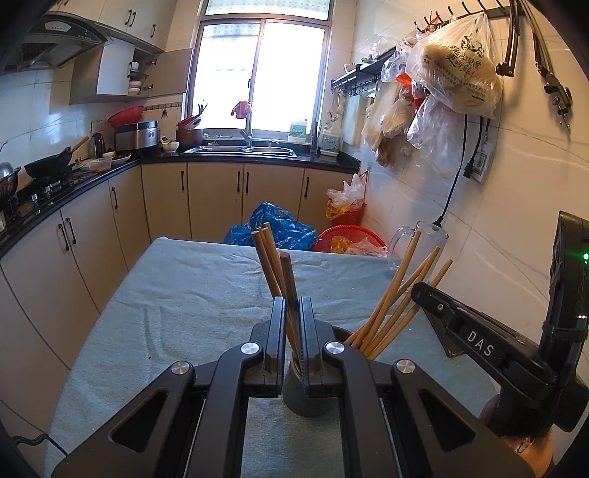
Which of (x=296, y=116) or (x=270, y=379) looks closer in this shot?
(x=270, y=379)

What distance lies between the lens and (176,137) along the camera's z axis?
55.94 inches

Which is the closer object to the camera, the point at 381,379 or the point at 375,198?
the point at 381,379

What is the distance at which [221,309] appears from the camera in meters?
0.360

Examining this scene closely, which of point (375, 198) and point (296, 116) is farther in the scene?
point (296, 116)

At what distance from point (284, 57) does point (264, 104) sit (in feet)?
1.567

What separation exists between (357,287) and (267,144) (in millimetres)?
1537

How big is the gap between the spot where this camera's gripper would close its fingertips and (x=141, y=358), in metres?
0.276

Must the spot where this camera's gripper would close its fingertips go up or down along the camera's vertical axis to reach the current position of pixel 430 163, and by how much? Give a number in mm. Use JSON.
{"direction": "up", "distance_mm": 276}

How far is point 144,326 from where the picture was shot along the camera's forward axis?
291 mm

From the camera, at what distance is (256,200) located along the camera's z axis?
4.589 ft

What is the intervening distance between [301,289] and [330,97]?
1703mm

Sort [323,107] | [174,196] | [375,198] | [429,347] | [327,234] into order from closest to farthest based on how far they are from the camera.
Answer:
[429,347], [327,234], [375,198], [174,196], [323,107]

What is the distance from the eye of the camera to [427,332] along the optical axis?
36.1 cm

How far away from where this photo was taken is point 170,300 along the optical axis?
35.2cm

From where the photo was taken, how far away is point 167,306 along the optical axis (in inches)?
13.36

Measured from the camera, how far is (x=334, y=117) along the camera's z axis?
1.506 meters

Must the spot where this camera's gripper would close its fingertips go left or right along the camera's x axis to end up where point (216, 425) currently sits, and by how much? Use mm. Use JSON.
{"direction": "left", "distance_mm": 19}

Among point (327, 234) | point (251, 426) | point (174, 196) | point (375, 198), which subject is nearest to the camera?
point (251, 426)

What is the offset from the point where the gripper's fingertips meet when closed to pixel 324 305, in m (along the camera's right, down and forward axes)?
(0.058, 0.076, 0.274)

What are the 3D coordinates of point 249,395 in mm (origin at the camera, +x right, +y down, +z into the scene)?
(-15, 53, 66)

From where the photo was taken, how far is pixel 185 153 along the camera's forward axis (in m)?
1.260

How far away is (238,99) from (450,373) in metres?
2.097

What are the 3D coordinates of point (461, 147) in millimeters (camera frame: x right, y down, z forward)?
(495, -288, 481)

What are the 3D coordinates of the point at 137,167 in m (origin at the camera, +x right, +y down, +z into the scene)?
(-1.009, -0.510, 1.159)

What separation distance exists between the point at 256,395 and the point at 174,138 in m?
2.027

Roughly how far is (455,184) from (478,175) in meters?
0.096
